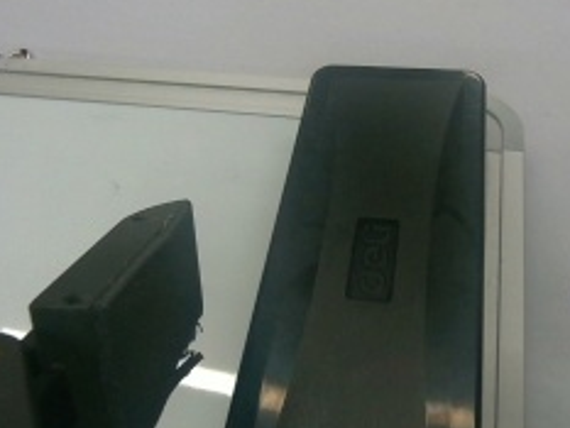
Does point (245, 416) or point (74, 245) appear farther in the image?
point (74, 245)

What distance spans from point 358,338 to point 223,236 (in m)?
0.068

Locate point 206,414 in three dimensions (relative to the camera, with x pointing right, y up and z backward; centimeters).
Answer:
(-2.0, -5.2, -13.8)

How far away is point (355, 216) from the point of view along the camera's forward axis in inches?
4.97

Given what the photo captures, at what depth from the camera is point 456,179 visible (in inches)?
5.05

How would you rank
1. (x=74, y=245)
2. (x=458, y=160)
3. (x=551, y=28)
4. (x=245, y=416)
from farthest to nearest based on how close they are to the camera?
(x=551, y=28) → (x=74, y=245) → (x=458, y=160) → (x=245, y=416)

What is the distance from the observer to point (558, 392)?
0.423ft

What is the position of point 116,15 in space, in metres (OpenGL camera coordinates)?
(-0.072, 0.086, -0.244)

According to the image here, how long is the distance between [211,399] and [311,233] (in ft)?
0.172

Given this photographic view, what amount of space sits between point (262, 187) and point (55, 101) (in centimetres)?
9.0

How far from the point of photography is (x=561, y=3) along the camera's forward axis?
21.6 centimetres

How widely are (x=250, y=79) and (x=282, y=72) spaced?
20mm

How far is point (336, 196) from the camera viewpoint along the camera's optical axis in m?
0.131

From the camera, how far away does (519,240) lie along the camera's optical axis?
0.146 metres

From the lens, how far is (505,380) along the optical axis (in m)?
0.126

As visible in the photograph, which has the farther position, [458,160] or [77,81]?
[77,81]

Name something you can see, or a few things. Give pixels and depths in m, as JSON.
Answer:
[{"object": "black eraser", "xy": [373, 311], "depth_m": 0.112}]

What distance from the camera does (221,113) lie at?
0.193m
